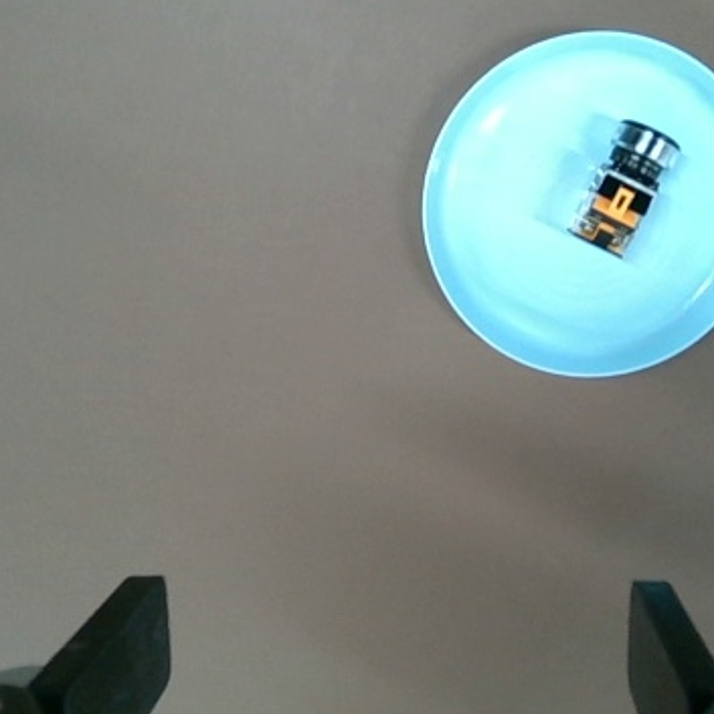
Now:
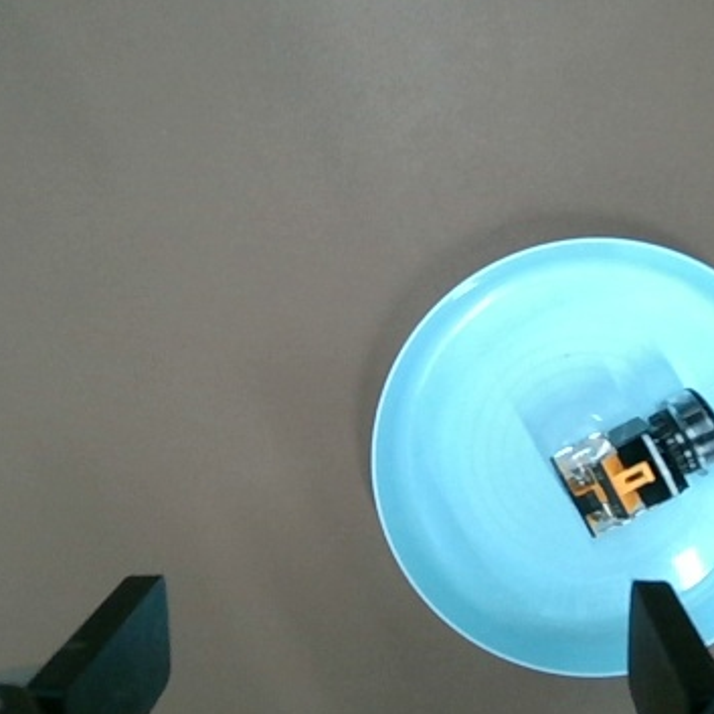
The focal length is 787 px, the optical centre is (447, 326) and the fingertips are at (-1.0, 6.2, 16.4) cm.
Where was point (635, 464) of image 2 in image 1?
[615, 193]
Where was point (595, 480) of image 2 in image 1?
[598, 221]
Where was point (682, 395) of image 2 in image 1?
[621, 128]
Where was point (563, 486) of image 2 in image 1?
[583, 240]
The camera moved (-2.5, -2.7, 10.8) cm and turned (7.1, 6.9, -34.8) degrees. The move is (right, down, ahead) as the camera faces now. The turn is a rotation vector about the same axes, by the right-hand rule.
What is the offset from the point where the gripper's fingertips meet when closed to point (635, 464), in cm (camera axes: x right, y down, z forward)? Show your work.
Same point in image 1: (615, 193)
Lens distortion: small
Corrected for the turn = (615, 193) rotated by (-7.1, -6.9, 34.8) degrees = (539, 376)
Disparity in x = 539 - 635 = -96 px
Pixels from centre = 539 - 447 = 92 px
Depth = (focal length * move right - pixels from centre * move ahead) / disparity = (787 * (-2.5) - 92 * 10.8) / (-96) = (-1967.5 - 993.6) / (-96) = -2961.1 / (-96) = 30.8 cm
Right of the camera = (x - centre x) * depth / focal length = (635 - 447) * 30.8 / 787 = 7.4 cm
Down from the camera = (y - centre y) * depth / focal length = (464 - 326) * 30.8 / 787 = 5.4 cm
From the fingertips = (right, down, depth) - fingertips = (7.4, 5.4, 30.8) - (-1.0, 6.2, 16.4) = (8.4, -0.8, 14.4) cm
Would the fingertips close on that exact spot? no
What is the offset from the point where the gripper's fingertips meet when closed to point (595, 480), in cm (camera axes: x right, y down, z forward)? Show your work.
Same point in image 1: (598, 221)
Lens distortion: small
Corrected for the turn = (598, 221) rotated by (-7.1, -6.9, 34.8) degrees = (510, 389)
Disparity in y = 389 - 480 = -91 px
Pixels from centre = 389 - 326 = 63 px
Depth = (focal length * move down - pixels from centre * move ahead) / disparity = (787 * (-2.7) - 63 * 10.8) / (-91) = (-2124.9 - 680.4) / (-91) = -2805.3 / (-91) = 30.8 cm
Right of the camera = (x - centre x) * depth / focal length = (595 - 447) * 30.8 / 787 = 5.8 cm
Down from the camera = (y - centre y) * depth / focal length = (480 - 326) * 30.8 / 787 = 6.0 cm
From the fingertips = (right, down, depth) - fingertips = (5.8, 6.0, 30.8) - (-1.0, 6.2, 16.4) = (6.8, -0.2, 14.4) cm
Would the fingertips close on that exact spot? no
